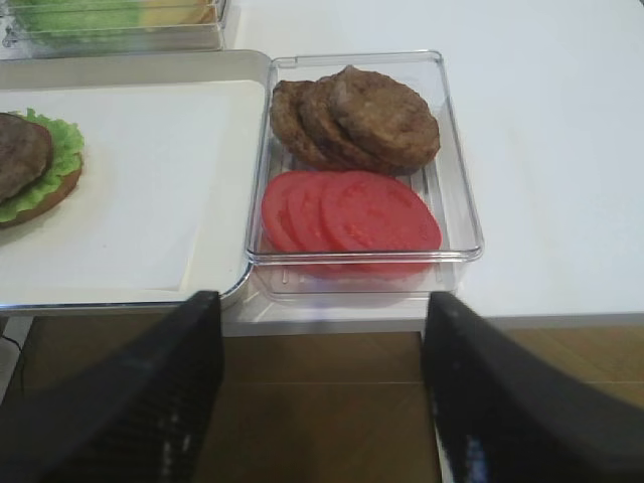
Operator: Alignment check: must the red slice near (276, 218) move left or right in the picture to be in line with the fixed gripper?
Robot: right
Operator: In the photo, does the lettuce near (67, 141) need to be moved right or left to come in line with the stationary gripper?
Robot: right
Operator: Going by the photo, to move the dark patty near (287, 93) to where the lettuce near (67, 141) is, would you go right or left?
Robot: left
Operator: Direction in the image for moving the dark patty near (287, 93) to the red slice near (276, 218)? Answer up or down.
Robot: down
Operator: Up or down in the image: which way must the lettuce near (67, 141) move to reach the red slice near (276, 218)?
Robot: down
